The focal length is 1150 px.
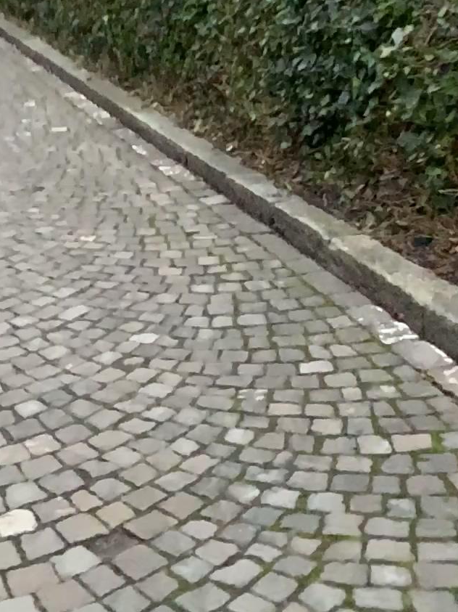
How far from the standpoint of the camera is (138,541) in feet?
8.56

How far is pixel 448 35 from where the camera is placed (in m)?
3.98

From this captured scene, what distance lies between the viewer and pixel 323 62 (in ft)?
15.9

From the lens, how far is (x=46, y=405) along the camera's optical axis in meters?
3.27

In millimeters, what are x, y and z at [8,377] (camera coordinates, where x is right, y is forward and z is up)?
(-656, 3450, -213)

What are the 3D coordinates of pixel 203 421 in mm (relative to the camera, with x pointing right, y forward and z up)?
(-68, 3141, -304)

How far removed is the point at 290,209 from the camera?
187 inches

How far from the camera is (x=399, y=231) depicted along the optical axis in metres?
4.31

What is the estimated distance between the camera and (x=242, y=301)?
3956mm

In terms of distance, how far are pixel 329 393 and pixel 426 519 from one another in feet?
2.24

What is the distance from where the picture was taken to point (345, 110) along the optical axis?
4.71 metres

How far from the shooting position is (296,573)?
2.46 m

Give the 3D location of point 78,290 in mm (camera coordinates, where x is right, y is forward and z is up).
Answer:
(-534, 4108, 53)
